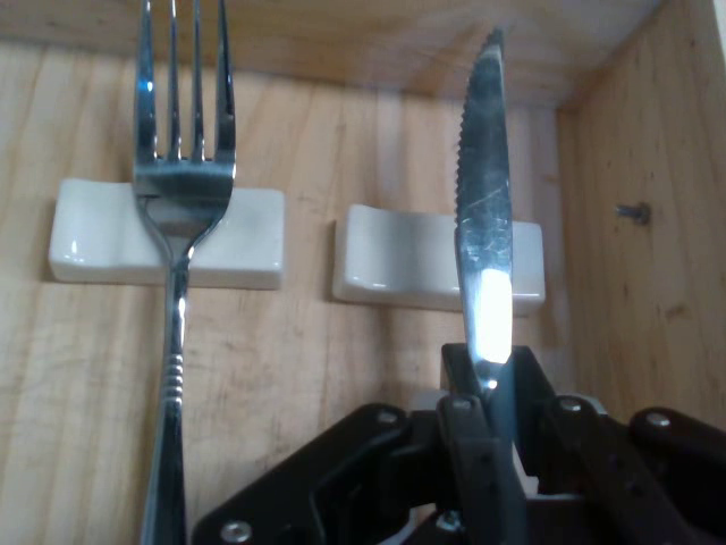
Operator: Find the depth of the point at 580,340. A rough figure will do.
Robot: 26cm
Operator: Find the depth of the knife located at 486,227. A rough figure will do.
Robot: 18cm
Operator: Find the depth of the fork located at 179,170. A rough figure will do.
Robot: 23cm
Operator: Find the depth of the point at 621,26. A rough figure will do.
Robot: 24cm
